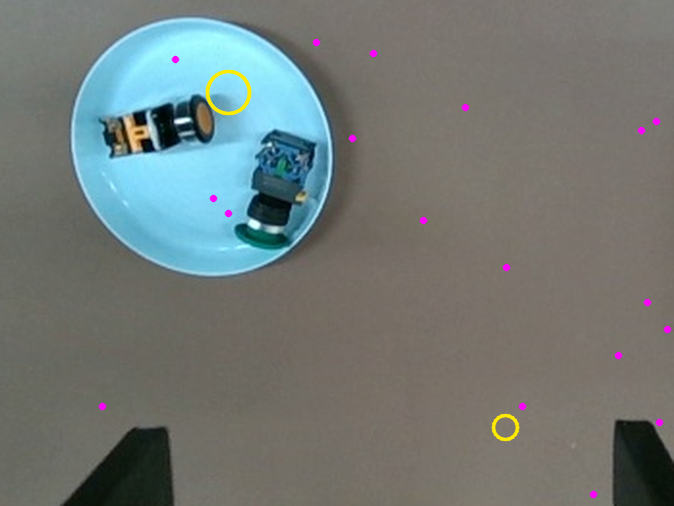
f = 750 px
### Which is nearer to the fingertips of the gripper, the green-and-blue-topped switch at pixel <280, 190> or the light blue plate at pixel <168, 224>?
green-and-blue-topped switch

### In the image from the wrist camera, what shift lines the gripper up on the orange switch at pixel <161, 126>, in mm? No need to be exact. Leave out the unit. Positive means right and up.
(-180, 52)

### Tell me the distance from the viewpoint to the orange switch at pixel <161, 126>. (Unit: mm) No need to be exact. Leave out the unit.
500

